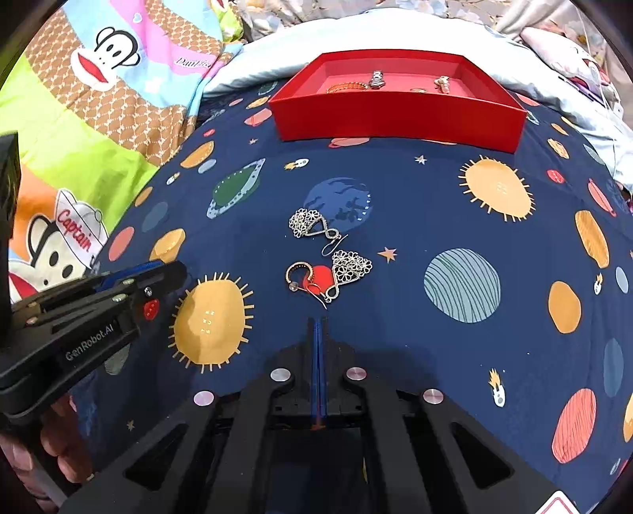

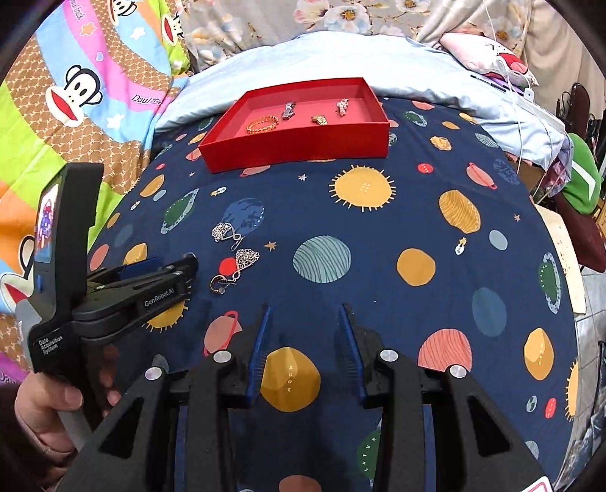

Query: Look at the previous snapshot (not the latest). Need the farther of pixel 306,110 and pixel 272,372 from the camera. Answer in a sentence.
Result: It would be pixel 306,110.
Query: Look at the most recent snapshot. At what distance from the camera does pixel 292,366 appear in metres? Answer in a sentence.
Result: It's roughly 0.155 m from the lens.
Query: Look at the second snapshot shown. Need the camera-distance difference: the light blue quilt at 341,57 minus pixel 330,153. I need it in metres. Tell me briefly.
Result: Around 0.294 m deeper.
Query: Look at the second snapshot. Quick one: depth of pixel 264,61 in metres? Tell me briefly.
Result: Around 0.674 m.
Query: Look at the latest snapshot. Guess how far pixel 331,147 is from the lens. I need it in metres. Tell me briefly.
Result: Around 0.260 m.
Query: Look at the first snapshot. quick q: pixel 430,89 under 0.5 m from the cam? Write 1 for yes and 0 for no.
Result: 1
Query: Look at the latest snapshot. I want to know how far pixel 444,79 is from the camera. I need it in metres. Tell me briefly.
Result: Maybe 0.400 m.
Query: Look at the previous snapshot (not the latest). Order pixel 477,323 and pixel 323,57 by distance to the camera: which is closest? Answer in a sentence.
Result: The nearer one is pixel 477,323.
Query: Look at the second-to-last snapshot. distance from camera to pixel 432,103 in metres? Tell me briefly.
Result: Roughly 0.155 m.
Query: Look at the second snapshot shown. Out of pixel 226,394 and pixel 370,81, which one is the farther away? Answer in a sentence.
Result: Pixel 370,81 is deeper.
